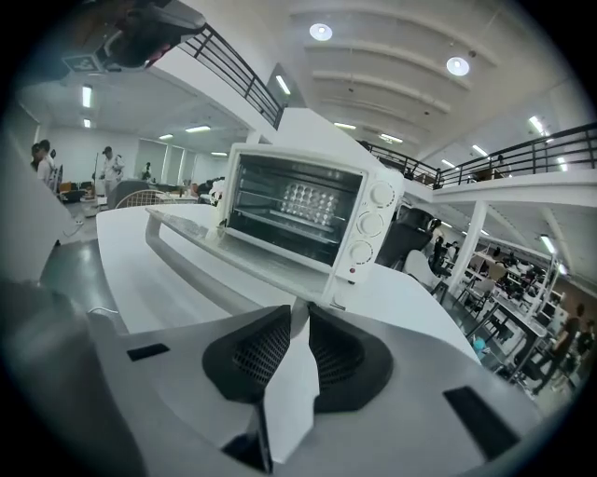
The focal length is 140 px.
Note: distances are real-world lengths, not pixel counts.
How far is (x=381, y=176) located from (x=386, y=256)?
48.51 inches

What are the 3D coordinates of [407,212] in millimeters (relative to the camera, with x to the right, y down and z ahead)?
(969, -227, 1070)

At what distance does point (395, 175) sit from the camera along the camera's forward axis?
0.760 ft

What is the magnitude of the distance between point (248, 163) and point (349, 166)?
275 millimetres

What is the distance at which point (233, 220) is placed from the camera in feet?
1.308

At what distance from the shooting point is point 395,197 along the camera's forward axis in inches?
9.41

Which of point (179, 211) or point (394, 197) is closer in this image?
point (394, 197)

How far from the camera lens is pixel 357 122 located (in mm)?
5668

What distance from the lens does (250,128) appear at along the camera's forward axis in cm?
273.6

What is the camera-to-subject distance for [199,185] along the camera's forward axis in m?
4.040

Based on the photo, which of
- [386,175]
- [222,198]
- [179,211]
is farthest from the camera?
[179,211]

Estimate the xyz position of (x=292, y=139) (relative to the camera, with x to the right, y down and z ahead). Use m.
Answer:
(-0.177, -2.741, 3.428)

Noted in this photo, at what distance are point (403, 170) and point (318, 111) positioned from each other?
4.892m

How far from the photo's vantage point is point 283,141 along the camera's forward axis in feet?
11.459

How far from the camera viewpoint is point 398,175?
0.754 feet

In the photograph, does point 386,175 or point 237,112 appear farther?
point 237,112

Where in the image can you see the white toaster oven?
(308,218)

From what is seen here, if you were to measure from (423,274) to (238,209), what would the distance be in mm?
1556
